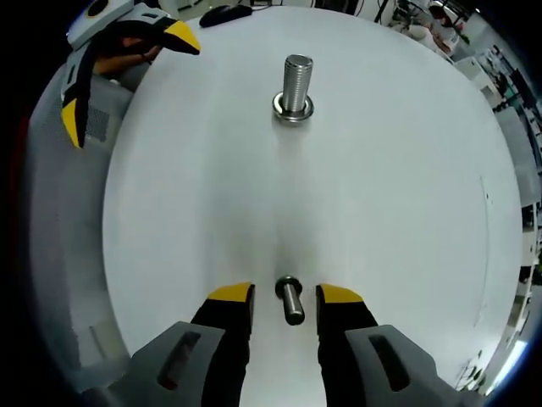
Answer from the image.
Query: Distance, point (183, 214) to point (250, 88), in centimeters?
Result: 14.3 centimeters
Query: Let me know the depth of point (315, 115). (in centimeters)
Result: 15.4 centimeters
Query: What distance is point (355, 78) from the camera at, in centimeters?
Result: 16.5 centimeters
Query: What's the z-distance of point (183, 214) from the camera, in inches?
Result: 5.5 inches
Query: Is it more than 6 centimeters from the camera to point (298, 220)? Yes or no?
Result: Yes
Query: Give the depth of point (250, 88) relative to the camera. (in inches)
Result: 6.3 inches
